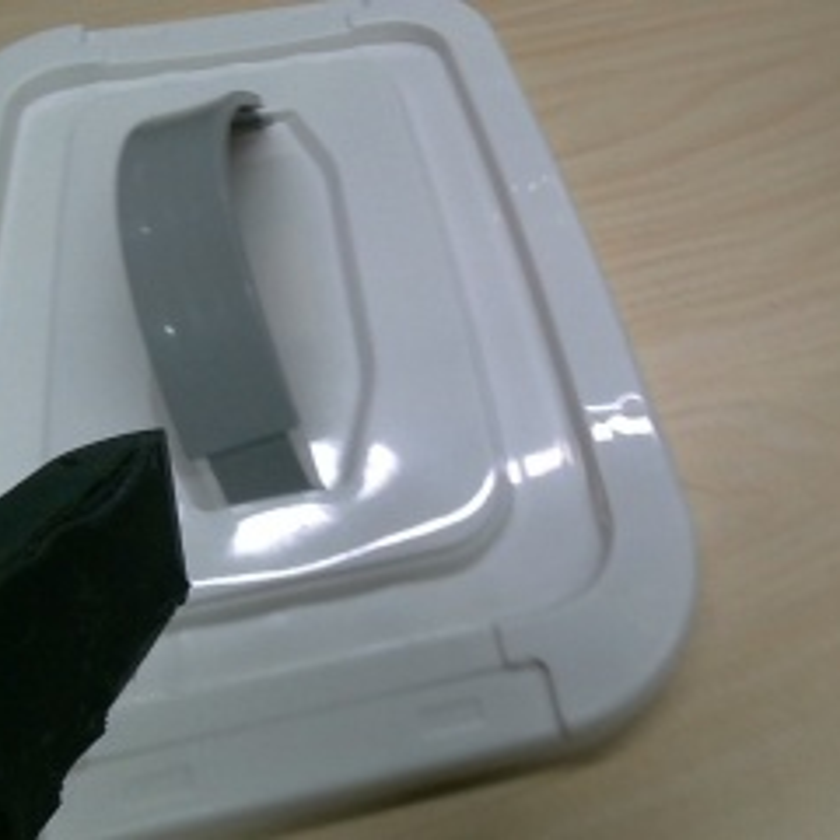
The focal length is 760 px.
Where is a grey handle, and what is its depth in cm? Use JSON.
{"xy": [201, 299], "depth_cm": 15.2}
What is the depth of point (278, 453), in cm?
15.9
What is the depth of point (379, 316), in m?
0.190
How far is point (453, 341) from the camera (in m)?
0.186
